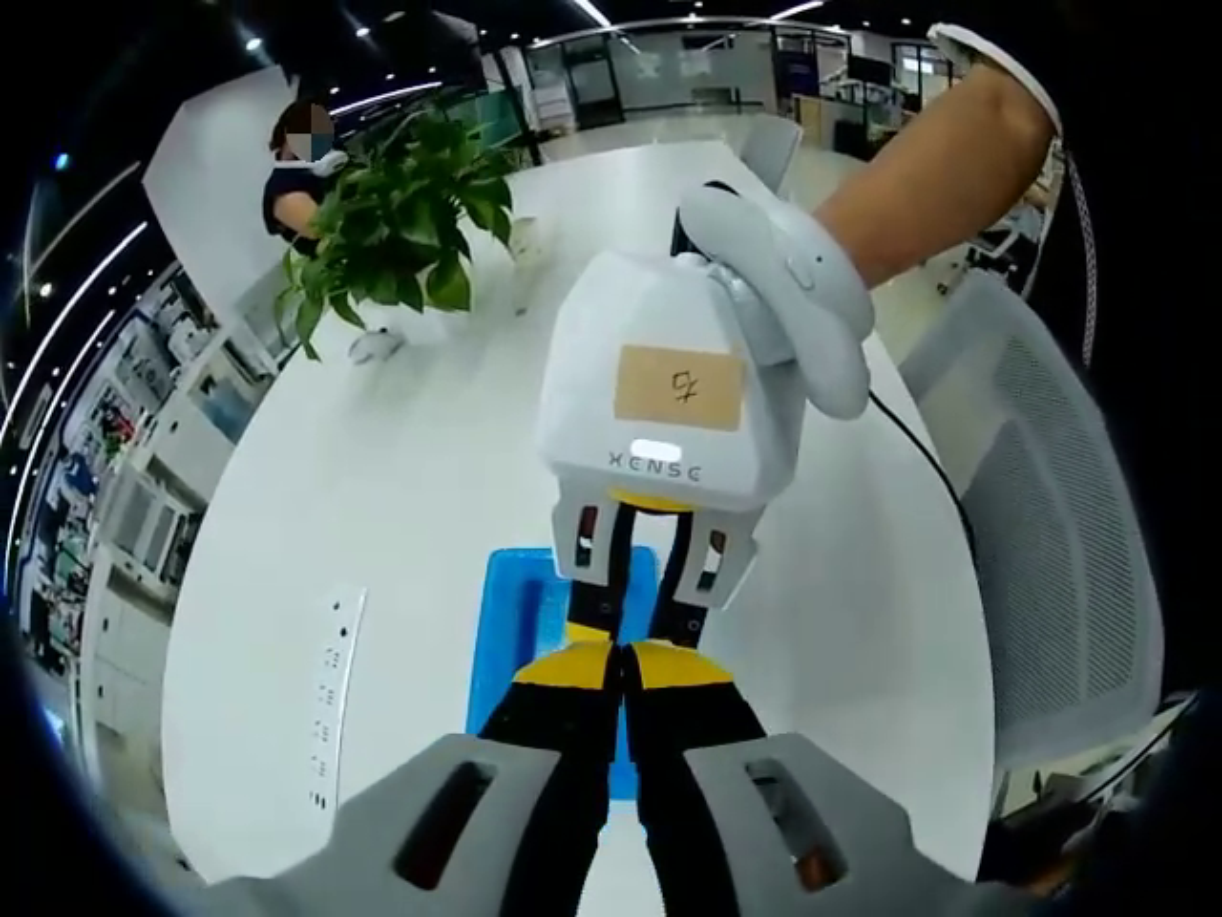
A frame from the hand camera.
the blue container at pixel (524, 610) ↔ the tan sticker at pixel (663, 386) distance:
0.269 metres
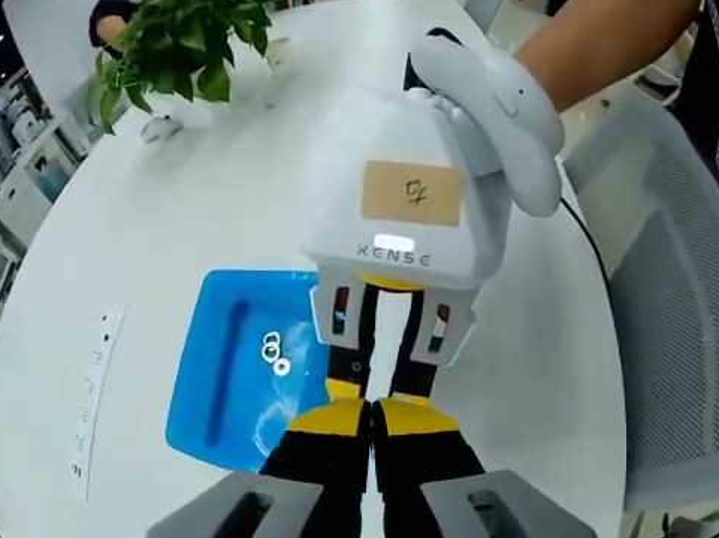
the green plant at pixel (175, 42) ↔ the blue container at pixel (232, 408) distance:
0.498 metres
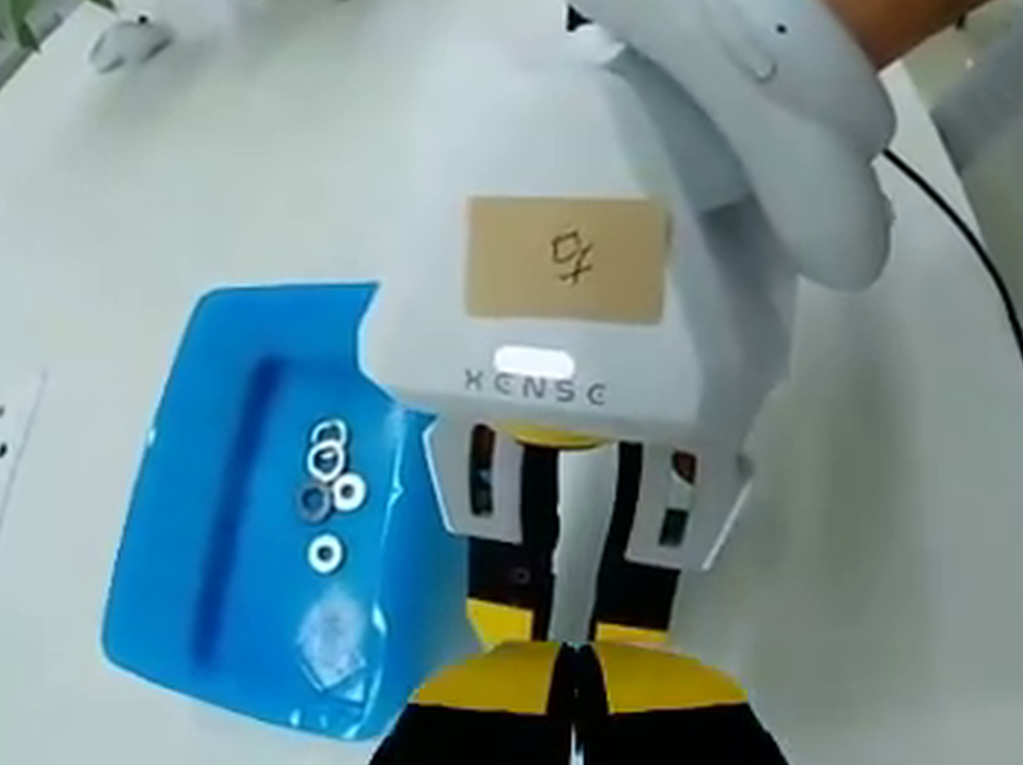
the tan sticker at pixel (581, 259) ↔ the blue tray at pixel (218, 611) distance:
0.243 metres
